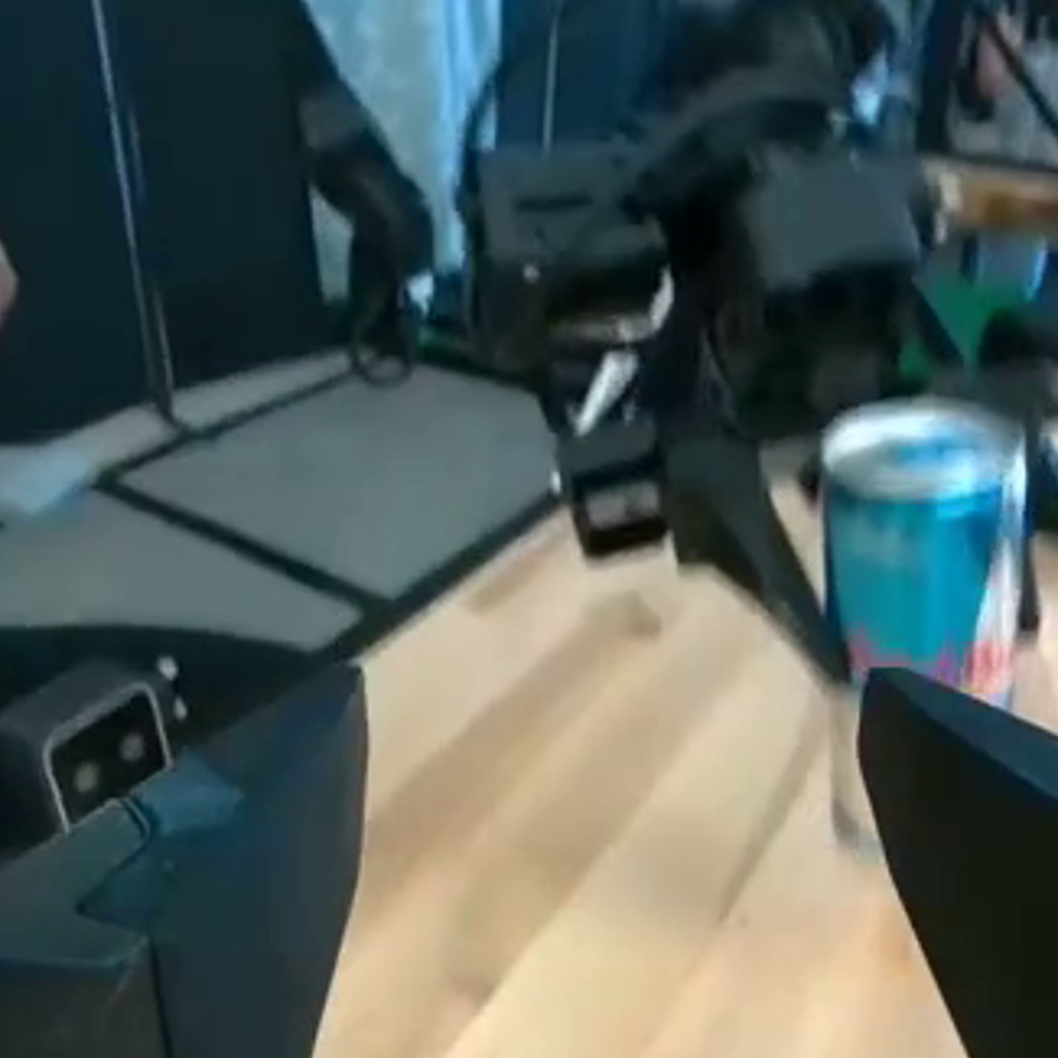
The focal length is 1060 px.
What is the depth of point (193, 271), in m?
2.08
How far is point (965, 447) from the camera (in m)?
0.28
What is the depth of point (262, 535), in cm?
176.1
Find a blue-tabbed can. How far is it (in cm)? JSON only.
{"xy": [919, 454], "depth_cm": 28.2}
